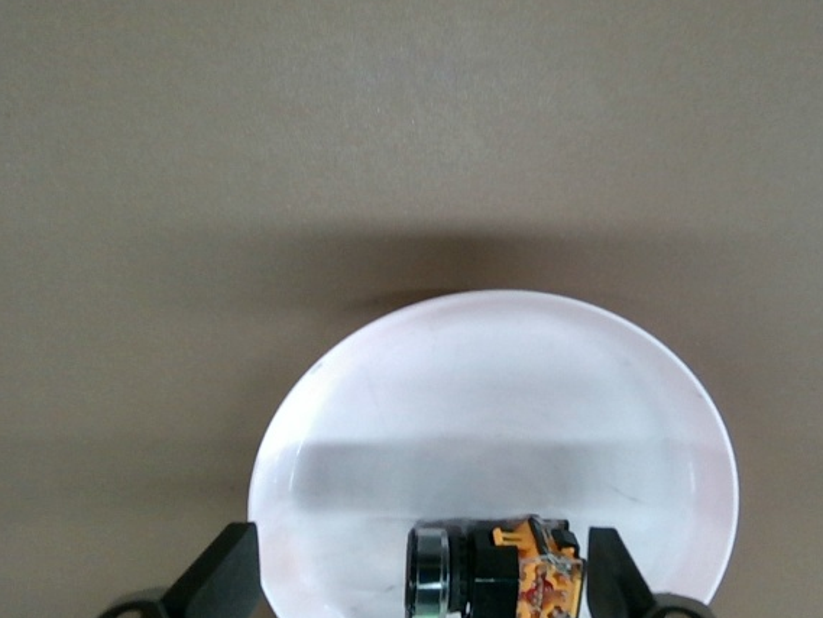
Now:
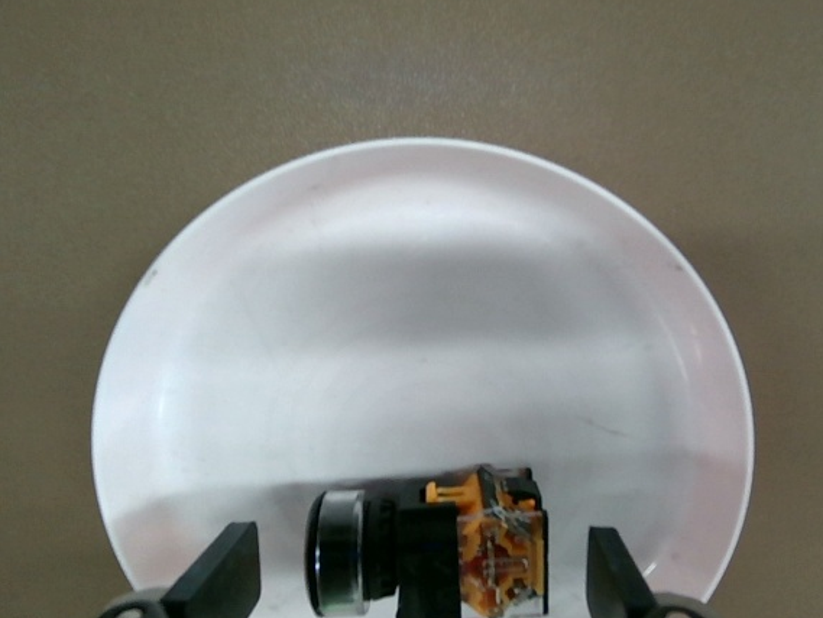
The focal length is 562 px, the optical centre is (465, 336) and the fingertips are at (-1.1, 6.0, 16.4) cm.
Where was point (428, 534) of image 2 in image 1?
[498, 569]
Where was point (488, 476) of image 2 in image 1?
[537, 526]
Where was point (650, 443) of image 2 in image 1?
[658, 507]
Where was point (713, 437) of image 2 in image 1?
[707, 507]
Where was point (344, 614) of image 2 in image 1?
out of view
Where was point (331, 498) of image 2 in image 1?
[423, 534]
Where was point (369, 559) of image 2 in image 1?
[453, 584]
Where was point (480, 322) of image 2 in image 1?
[542, 412]
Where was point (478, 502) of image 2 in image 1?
[533, 548]
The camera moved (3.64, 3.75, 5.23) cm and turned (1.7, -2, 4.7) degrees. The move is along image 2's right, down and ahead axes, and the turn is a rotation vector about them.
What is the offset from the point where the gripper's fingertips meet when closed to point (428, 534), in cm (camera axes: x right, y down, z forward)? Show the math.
In image 1: (498, 569)
Lens distortion: small
With the camera's turn undone = (498, 569) rotated by (-1.7, 2, -4.7) degrees = (538, 585)
Parallax in x = 538 − 428 = 110 px
Pixels from centre = 538 − 465 = 73 px
Depth = (focal length × move right − pixels from centre × move ahead) / parallax = (562 × 3.64 − 73 × 5.23) / 110 = (2045.68 − 381.79) / 110 = 1663.89 / 110 = 15.1 cm
Right of the camera = (x − centre x) × depth / focal length = (428 − 465) × 15.1 / 562 = -1.0 cm
Down from the camera = (y − centre y) × depth / focal length = (534 − 336) × 15.1 / 562 = 5.3 cm
From the fingertips = (right, down, depth) − fingertips = (-1.0, 5.3, 15.1) − (-1.1, 6.0, 16.4) = (0.1, -0.7, -1.3) cm
Between the fingers? yes
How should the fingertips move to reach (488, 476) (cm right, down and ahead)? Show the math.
In image 1: (537, 526)
Lens distortion: small
With the camera's turn undone = (537, 526) rotated by (-1.7, 2, -4.7) degrees = (574, 538)
Parallax in x = 574 − 488 = 86 px
Pixels from centre = 574 − 465 = 109 px
Depth = (focal length × move right − pixels from centre × move ahead) / parallax = (562 × 3.64 − 109 × 5.23) / 86 = (2045.68 − 570.07) / 86 = 1475.61 / 86 = 17.2 cm
Right of the camera = (x − centre x) × depth / focal length = (488 − 465) × 17.2 / 562 = 0.7 cm
Down from the camera = (y − centre y) × depth / focal length = (476 − 336) × 17.2 / 562 = 4.3 cm
From the fingertips = (right, down, depth) − fingertips = (0.7, 4.3, 17.2) − (-1.1, 6.0, 16.4) = (1.8, -1.7, 0.8) cm
Between the fingers? maybe
